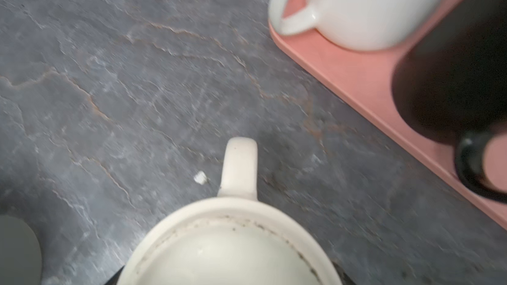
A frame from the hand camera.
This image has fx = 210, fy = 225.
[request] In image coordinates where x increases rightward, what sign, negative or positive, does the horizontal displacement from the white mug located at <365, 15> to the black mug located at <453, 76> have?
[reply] positive
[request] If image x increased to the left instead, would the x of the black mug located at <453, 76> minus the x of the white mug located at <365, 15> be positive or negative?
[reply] negative
